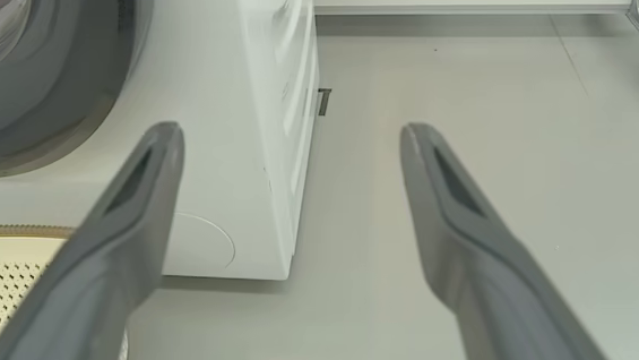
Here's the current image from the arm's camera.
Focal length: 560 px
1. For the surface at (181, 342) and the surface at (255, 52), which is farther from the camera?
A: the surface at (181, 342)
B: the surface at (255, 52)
A
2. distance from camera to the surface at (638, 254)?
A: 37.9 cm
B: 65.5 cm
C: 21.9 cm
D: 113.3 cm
B
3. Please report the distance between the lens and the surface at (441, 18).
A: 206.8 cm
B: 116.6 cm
B
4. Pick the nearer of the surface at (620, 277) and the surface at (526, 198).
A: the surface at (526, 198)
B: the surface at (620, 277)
B
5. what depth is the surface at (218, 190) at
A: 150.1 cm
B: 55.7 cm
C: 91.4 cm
B
